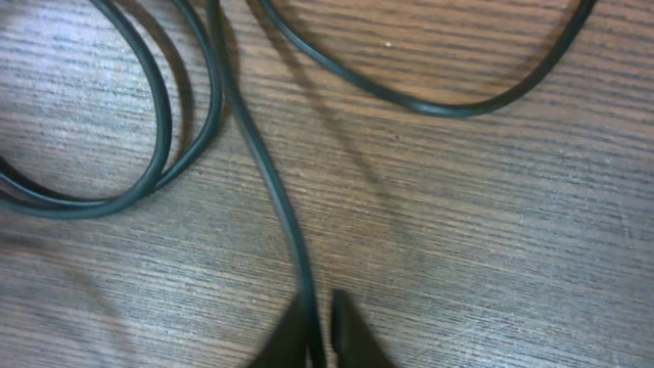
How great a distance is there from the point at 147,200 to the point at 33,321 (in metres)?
0.064

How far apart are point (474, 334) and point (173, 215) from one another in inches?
4.16

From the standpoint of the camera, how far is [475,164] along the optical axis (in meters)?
0.099

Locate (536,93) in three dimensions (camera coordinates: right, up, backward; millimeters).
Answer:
(61, 26, -95)

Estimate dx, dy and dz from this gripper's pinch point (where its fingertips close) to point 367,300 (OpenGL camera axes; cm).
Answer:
(1.4, -0.3, -1.3)

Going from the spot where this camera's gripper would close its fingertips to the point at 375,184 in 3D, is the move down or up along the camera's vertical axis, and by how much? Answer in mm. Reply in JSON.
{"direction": "up", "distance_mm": 34}

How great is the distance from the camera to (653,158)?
95 mm

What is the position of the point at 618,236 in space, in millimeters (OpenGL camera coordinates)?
(89, -16, -100)

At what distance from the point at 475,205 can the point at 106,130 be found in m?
0.117

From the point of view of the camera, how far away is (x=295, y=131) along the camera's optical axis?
100mm

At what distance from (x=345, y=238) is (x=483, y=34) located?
7.2 cm

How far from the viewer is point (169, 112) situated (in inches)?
3.97

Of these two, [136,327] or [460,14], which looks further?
[136,327]

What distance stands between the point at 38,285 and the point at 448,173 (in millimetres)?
143

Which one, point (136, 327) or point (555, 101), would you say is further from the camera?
point (136, 327)

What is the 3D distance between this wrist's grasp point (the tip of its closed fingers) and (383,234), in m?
0.028

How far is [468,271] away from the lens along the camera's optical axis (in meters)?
0.104

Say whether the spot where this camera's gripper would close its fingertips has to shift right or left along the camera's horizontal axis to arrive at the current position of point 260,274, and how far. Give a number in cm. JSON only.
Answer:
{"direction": "left", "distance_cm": 2.1}

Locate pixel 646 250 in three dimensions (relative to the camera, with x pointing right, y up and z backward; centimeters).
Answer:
(9.8, -2.1, -10.0)

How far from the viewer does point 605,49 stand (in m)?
0.091

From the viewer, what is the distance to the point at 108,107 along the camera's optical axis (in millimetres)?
103

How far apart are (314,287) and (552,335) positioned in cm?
7.9

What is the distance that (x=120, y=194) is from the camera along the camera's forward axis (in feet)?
0.351

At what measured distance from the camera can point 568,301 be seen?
0.341ft
